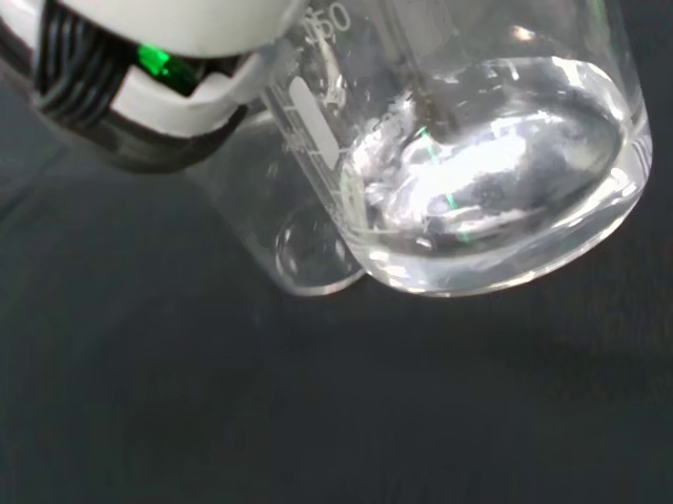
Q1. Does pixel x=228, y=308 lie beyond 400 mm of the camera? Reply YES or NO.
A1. NO.

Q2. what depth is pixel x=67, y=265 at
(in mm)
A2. Somewhere near 371 mm.

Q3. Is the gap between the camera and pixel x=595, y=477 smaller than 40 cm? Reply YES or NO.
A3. YES.

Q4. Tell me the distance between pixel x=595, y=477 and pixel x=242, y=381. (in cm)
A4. I get 14.3 cm.

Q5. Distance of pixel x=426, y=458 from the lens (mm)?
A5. The camera is 227 mm from pixel x=426, y=458.

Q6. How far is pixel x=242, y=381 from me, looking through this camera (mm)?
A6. About 276 mm from the camera.

